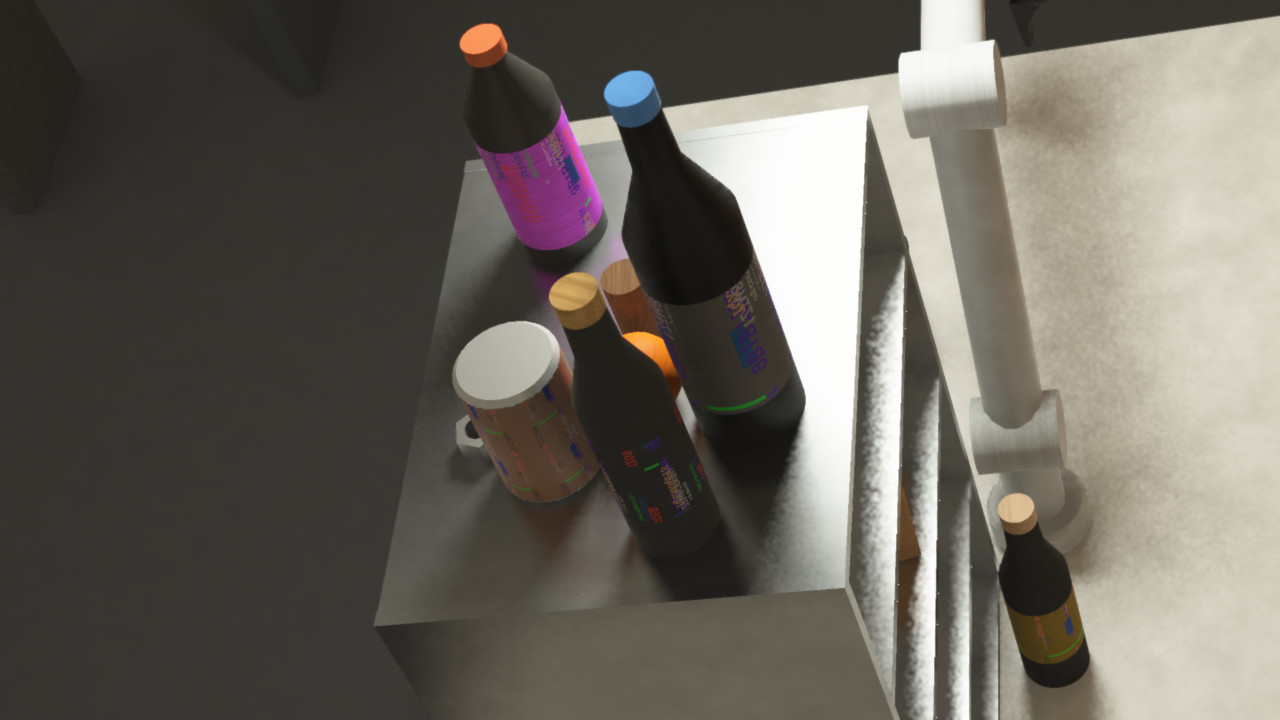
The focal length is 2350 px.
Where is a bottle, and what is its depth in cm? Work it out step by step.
Position in the image: (634, 427)
Edge pixels: (585, 434), (671, 394)
Apparent size = sqrt((671 - 585)^2 + (434 - 394)^2) = 95 px
Real size ≈ 5.8 cm
Distance from the camera = focal length * real size / apparent size = 2350 * 5.8 / 95 = 143.5 cm
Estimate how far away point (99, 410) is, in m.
3.763
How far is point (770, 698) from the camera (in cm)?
158.9
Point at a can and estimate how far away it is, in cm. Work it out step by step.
Position in the image: (525, 410)
Edge pixels: (488, 329), (570, 494)
Apparent size = sqrt((570 - 488)^2 + (494 - 329)^2) = 184 px
Real size ≈ 12.6 cm
Distance from the camera = focal length * real size / apparent size = 2350 * 12.6 / 184 = 160.9 cm
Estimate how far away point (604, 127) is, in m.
2.750
